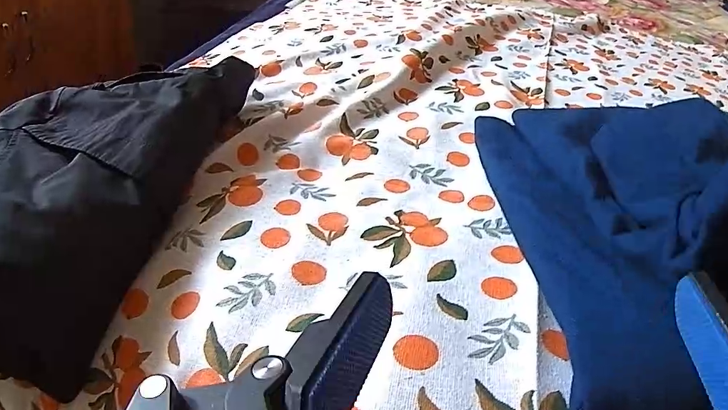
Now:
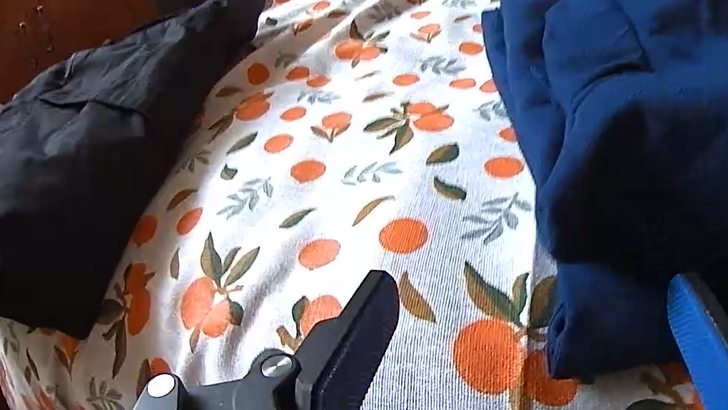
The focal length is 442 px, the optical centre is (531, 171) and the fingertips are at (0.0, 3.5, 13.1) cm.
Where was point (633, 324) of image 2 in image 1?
out of view
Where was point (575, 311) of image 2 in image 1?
[590, 408]
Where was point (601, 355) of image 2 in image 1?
out of view
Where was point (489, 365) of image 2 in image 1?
out of view
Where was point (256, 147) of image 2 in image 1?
[252, 238]
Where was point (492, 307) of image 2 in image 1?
out of view
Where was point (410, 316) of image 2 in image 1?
out of view
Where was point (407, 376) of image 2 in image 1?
out of view
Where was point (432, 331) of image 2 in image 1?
out of view
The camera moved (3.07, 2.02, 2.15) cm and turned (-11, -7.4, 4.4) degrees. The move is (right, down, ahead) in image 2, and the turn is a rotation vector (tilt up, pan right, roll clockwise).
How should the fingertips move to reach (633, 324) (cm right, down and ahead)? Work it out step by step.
In image 1: out of view, so can't triangulate
Depth ~ 13.2 cm
Right of the camera ~ 3.2 cm
Down from the camera ~ 4.9 cm
Offset = (right, down, depth) - fingertips = (3.2, 4.9, 13.2) - (0.0, 3.5, 13.1) = (3.2, 1.4, 0.1) cm
Between the fingers? maybe
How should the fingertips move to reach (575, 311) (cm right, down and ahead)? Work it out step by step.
In image 1: (590, 408)
Lens distortion: too large to triangulate
Depth ~ 13.3 cm
Right of the camera ~ 1.4 cm
Down from the camera ~ 4.4 cm
Offset = (right, down, depth) - fingertips = (1.4, 4.4, 13.3) - (0.0, 3.5, 13.1) = (1.4, 0.9, 0.2) cm
Between the fingers? yes
